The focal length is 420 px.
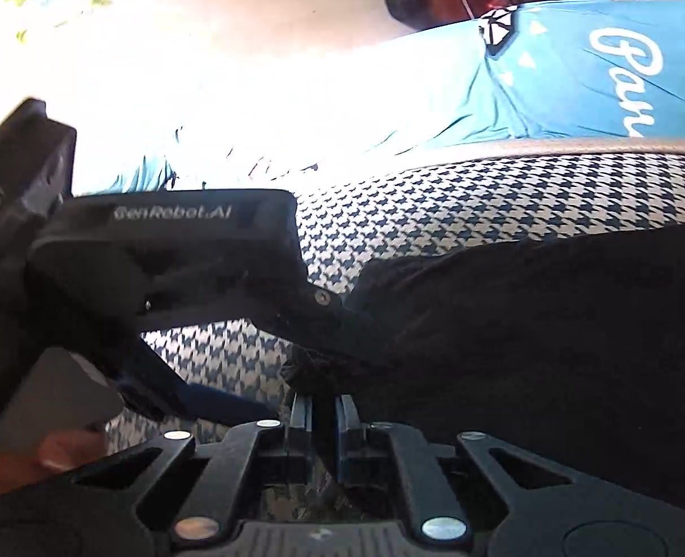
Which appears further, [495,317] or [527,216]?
[527,216]

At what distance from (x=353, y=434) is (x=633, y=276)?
19.2cm

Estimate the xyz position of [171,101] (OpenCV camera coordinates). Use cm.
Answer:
(-49.9, -53.4, 110.5)

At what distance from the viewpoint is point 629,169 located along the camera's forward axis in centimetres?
31.3

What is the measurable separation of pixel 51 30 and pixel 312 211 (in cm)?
104.5

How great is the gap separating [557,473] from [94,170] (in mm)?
881

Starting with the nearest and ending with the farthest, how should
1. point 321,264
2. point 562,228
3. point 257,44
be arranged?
1. point 562,228
2. point 321,264
3. point 257,44

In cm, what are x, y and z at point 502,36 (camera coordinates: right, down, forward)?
(18.3, -27.4, 39.4)

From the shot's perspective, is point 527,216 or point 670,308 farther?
point 527,216

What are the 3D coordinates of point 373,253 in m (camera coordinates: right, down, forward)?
(0.026, -0.022, 0.361)

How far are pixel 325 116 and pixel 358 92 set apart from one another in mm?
66

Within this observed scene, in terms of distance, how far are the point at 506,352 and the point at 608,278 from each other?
0.255ft

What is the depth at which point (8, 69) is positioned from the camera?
2.513 ft

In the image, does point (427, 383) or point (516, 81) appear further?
point (516, 81)

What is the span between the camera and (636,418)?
13.6cm

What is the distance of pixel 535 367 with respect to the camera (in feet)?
0.61

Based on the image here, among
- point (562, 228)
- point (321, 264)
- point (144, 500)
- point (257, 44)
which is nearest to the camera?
point (144, 500)

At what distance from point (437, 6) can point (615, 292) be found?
1.71 metres

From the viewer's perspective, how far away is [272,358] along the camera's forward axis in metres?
0.29

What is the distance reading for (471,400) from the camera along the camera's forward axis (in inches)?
7.35

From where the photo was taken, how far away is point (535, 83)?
15.31 inches

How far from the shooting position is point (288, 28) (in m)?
1.31

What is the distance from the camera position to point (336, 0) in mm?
1414
